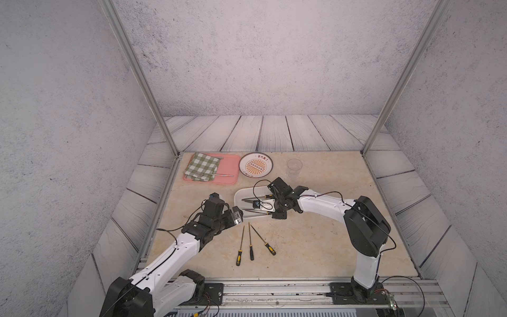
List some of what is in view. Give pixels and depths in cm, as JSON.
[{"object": "pink plastic tray", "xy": [221, 168], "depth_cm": 114.9}, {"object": "metal rod on tray", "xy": [215, 174], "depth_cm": 112.0}, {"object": "aluminium base rail", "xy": [243, 294], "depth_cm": 75.9}, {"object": "green checked cloth", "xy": [201, 167], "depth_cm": 114.5}, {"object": "round patterned plate", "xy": [255, 164], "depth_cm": 116.9}, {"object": "clear plastic cup", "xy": [294, 165], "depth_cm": 110.7}]
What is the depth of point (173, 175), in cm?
115.2
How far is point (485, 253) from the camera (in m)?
0.605
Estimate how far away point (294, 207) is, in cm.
68.6
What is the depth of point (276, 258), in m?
0.839
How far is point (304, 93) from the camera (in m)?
0.982
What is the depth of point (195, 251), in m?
0.561
